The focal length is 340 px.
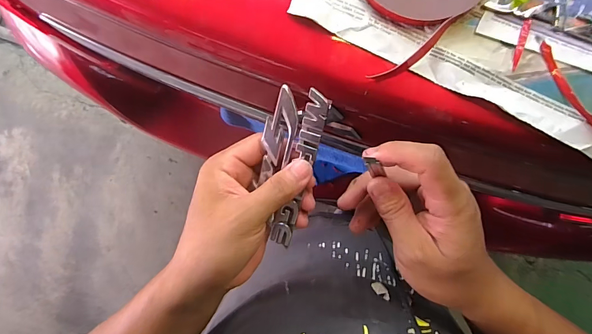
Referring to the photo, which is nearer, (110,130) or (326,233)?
(326,233)

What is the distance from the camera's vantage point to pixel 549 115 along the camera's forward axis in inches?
11.20

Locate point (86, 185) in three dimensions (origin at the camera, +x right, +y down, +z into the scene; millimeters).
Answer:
(-906, 82, 1495)

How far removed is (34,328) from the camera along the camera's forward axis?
1594 mm

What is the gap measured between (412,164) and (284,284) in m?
0.198

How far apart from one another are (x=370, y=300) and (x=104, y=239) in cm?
149.5

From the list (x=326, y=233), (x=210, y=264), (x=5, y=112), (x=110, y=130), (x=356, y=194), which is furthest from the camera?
(x=5, y=112)

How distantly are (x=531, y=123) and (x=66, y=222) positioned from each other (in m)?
1.753

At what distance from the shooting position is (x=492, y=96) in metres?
0.286

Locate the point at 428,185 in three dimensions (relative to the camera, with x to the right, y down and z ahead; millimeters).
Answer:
(88, 13, 226)

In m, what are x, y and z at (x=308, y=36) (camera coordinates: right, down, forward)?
(0.011, -0.115, 0.301)

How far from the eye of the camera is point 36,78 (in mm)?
1576

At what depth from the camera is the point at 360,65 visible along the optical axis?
0.299 metres

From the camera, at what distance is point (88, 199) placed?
1507 millimetres

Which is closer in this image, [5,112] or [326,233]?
[326,233]

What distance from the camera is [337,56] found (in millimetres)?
301

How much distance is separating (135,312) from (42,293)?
1629 millimetres

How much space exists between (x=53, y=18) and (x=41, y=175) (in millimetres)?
1326

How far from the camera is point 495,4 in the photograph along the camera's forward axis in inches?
11.44

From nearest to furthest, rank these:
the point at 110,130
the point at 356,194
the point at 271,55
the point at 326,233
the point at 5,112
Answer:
the point at 356,194 → the point at 271,55 → the point at 326,233 → the point at 110,130 → the point at 5,112

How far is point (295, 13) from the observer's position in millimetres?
298

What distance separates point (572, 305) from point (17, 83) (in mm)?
2579

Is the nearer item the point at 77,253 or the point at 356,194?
the point at 356,194
